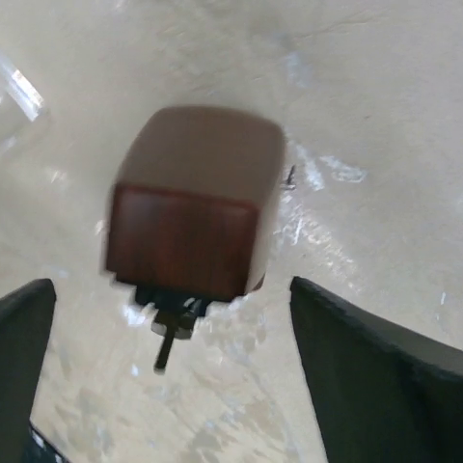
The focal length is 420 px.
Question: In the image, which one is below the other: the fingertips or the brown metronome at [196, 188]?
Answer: the fingertips

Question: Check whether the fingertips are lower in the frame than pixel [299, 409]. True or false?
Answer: false

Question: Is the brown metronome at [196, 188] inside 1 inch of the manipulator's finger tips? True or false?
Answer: false

